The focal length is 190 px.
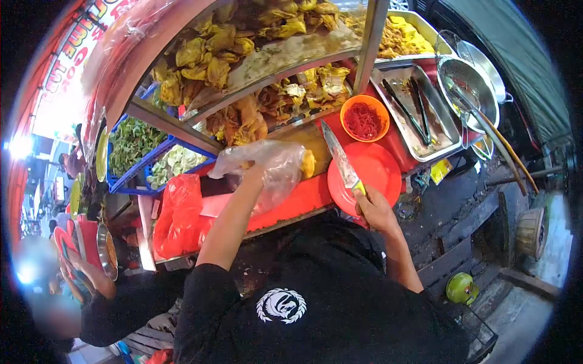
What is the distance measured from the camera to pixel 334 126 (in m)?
0.590

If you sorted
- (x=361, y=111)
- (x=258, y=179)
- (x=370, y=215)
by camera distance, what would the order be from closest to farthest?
1. (x=370, y=215)
2. (x=258, y=179)
3. (x=361, y=111)

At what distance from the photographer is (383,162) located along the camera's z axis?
0.517 metres

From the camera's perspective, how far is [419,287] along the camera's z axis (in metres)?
0.317

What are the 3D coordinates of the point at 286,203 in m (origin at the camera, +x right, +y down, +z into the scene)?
(-0.023, 0.046, 0.553)

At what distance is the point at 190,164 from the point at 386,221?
0.654 meters

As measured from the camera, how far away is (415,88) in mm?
508

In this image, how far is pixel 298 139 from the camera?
22.44 inches

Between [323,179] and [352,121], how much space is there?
20.1cm

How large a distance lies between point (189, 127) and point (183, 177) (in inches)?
8.14

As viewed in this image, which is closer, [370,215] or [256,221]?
[370,215]

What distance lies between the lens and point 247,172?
0.418 meters

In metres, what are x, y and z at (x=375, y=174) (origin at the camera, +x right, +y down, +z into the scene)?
(0.243, -0.040, 0.521)

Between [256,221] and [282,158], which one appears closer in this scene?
[282,158]

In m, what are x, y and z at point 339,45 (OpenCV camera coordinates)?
(0.101, -0.323, 0.322)

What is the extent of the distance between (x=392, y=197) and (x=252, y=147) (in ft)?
1.386

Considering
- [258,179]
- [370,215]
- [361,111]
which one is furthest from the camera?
[361,111]

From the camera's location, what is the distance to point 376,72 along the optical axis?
1.558ft

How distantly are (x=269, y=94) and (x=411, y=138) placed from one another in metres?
0.480

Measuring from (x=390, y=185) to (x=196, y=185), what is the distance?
0.573m

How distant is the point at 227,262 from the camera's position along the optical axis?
39.1cm

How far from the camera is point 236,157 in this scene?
450mm
